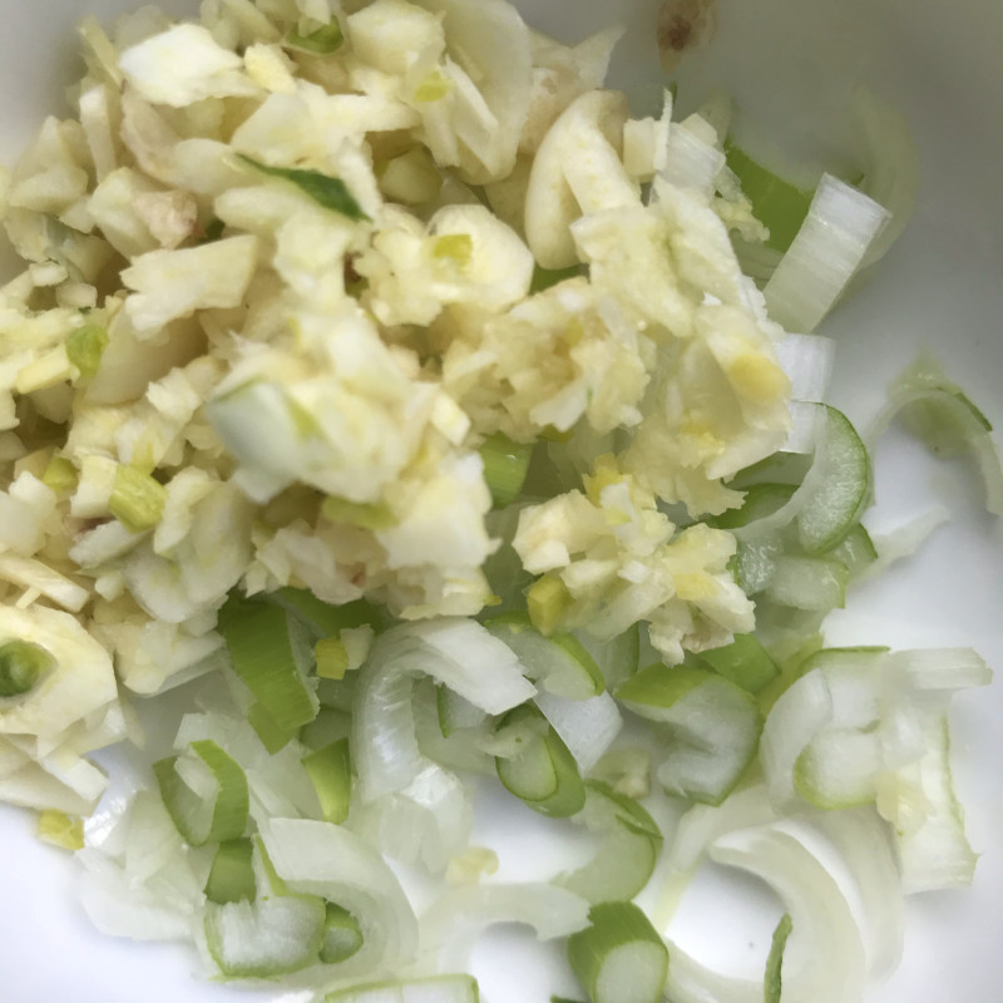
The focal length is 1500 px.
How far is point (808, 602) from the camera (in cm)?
12.4
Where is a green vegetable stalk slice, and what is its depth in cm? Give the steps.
Location: (836, 488)
Edge pixels: (820, 553), (849, 420)
Size in pixels = sqrt((849 - 820)^2 + (553 - 420)^2) = 136 px
Real size ≈ 1.1 cm
Depth = focal length * real size / size in pixels = 1500 * 1.1 / 136 = 12.1 cm
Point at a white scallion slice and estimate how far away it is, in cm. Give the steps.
Location: (493, 909)
Edge pixels: (421, 935), (582, 898)
Size in pixels = sqrt((582 - 421)^2 + (935 - 898)^2) = 165 px
Real size ≈ 1.3 cm
Depth = focal length * real size / size in pixels = 1500 * 1.3 / 165 = 11.8 cm
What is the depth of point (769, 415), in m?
0.109
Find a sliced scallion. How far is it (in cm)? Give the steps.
Location: (697, 727)
Edge pixels: (655, 665), (735, 784)
Size in pixels = sqrt((735 - 655)^2 + (784 - 665)^2) = 143 px
Real size ≈ 1.2 cm
Depth = focal length * real size / size in pixels = 1500 * 1.2 / 143 = 12.6 cm
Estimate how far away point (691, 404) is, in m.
0.111
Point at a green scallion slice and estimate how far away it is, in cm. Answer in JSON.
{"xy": [314, 187], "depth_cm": 10.3}
